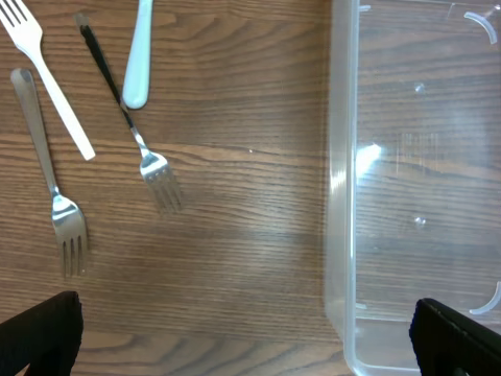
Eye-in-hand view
I'm the arm. In my wrist camera, how far is the white plastic fork at x=19, y=21 above or below where I'm pointing?
Answer:
up 7.5 cm
Should you shift left or right to be lined up with the white plastic fork at x=19, y=21?
Answer:
left
how far do the fingers have to go forward to get to the white plastic fork at x=19, y=21
Answer:
about 26.6 cm
